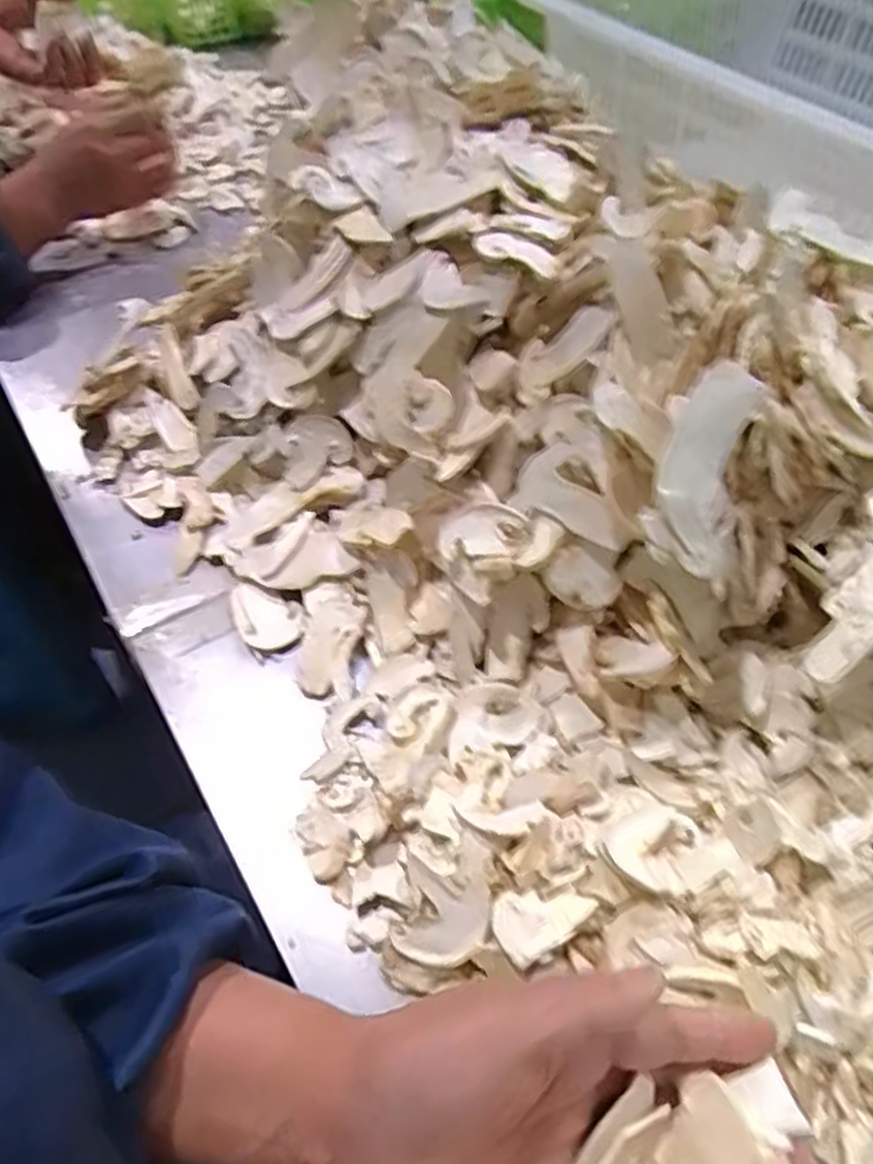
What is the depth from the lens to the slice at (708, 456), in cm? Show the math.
Edges: (732, 361), (690, 570)
True size across the line of sight: about 11.0 cm
Apparent size = sqrt((732 - 690)^2 + (570 - 361)^2) = 213 px
Focal length: about 770 px
Depth = focal length * true size / apparent size = 770 * 11.0 / 213 = 39.8 cm
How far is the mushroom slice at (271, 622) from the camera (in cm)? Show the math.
Edges: (232, 618), (303, 618)
True size across the line of sight: about 4.7 cm
Apparent size = 303 - 232 = 71 px
Depth = focal length * true size / apparent size = 770 * 4.7 / 71 = 51.0 cm
